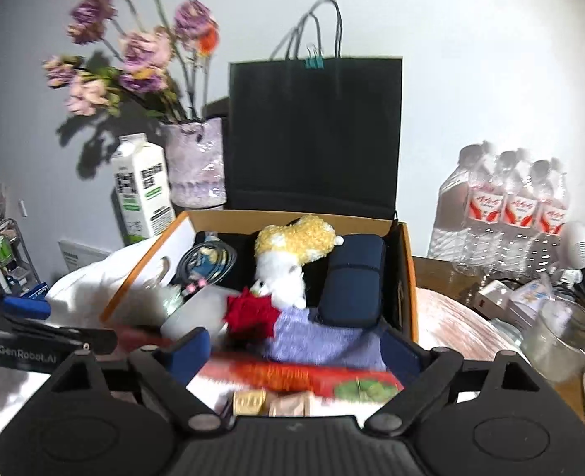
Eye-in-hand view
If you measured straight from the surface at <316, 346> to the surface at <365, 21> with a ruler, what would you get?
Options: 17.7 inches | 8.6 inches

17.7 inches

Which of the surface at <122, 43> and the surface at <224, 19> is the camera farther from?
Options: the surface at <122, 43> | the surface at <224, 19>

the surface at <224, 19>

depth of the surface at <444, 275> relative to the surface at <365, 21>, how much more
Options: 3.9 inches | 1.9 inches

3.9 inches

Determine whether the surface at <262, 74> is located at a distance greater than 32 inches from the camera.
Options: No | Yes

No

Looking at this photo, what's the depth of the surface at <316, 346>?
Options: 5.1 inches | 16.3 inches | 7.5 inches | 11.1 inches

11.1 inches

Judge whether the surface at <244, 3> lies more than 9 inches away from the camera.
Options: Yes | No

Yes

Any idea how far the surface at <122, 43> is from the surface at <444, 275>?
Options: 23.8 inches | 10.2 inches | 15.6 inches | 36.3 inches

23.8 inches

